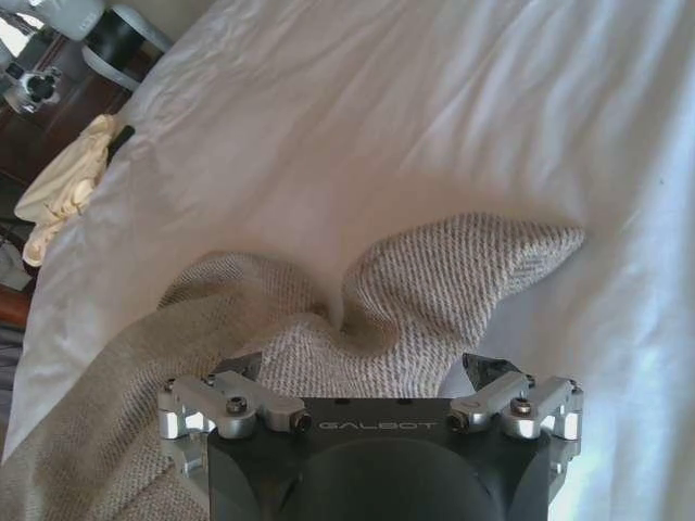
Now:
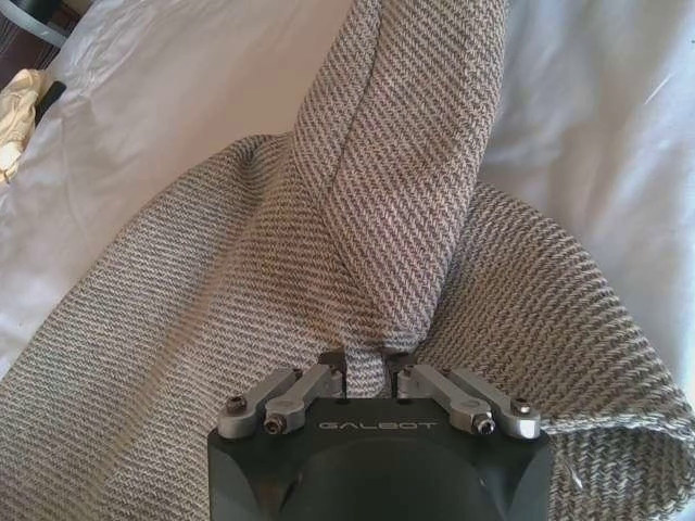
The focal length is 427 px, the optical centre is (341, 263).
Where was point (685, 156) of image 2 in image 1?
[649, 283]
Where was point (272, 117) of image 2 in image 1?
[312, 191]
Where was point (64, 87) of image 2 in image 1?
[133, 130]
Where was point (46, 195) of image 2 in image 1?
[113, 233]
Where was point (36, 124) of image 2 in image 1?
[107, 163]
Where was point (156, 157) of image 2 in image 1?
[211, 212]
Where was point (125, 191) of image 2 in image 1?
[182, 240]
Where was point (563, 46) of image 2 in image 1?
[560, 163]
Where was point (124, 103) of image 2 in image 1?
[185, 156]
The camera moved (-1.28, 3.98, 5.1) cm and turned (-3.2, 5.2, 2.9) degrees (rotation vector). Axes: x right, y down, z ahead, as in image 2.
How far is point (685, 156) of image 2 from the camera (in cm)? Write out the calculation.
Match in image 1: (649, 283)
Lens distortion: small
Corrected for the turn = (649, 283) rotated by (3.2, -5.2, -2.9) degrees = (594, 245)
Parallax in x = 594 - 685 = -91 px
Pixels from centre = 594 - 341 = 253 px
Depth = (focal length · move right - pixels from centre · move ahead) / parallax = (427 · (-1.28) - 253 · 5.1) / (-91) = (-546.56 - 1290.3) / (-91) = -1836.86 / (-91) = 20.2 cm
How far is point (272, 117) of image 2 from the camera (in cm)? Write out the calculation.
Match in image 1: (312, 191)
Lens distortion: small
Corrected for the turn = (312, 191) rotated by (3.2, -5.2, -2.9) degrees = (268, 168)
Parallax in y = 168 - 117 = 51 px
Pixels from centre = 168 - 263 = -95 px
Depth = (focal length · move down - pixels from centre · move ahead) / parallax = (427 · 3.98 - (-95) · 5.1) / 51 = (1699.46 - (-484.5)) / 51 = 2183.96 / 51 = 42.8 cm
